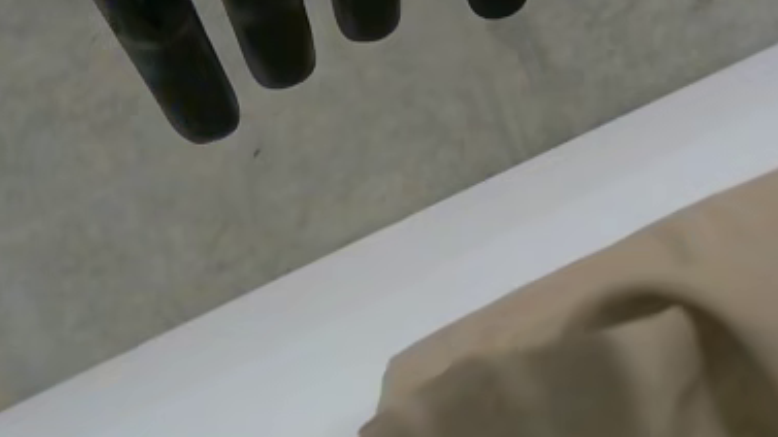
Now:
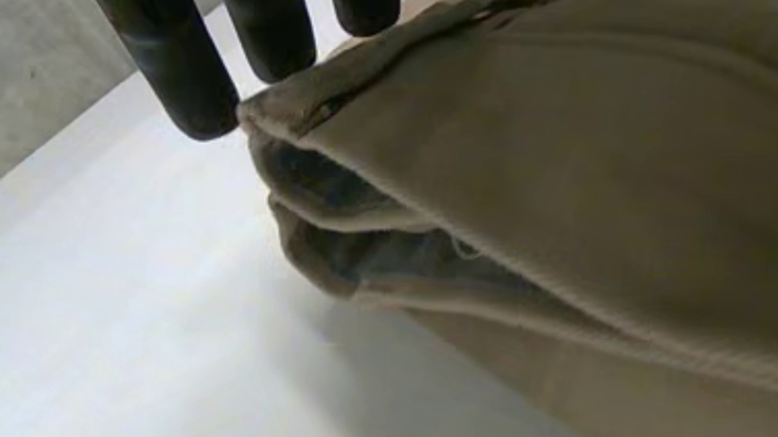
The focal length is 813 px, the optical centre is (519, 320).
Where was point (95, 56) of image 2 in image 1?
[507, 139]
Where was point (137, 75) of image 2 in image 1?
[532, 162]
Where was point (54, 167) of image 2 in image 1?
[461, 216]
